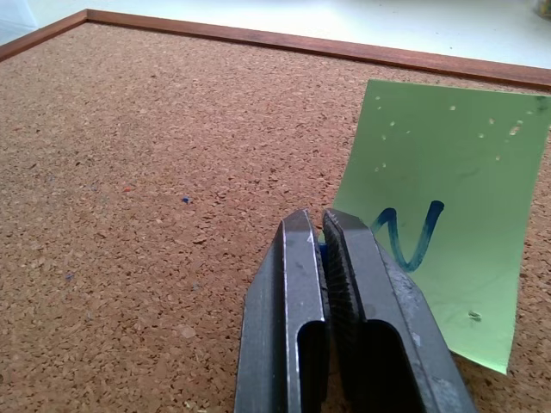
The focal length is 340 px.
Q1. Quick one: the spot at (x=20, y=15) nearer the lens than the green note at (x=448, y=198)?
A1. No.

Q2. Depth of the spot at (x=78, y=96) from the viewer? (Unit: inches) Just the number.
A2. 7.3

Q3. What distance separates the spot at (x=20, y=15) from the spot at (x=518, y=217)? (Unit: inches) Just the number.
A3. 14.0

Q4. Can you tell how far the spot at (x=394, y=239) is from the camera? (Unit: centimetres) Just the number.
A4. 10.2

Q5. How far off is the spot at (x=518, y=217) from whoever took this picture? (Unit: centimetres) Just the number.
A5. 8.9

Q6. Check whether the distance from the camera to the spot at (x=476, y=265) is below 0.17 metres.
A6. Yes.

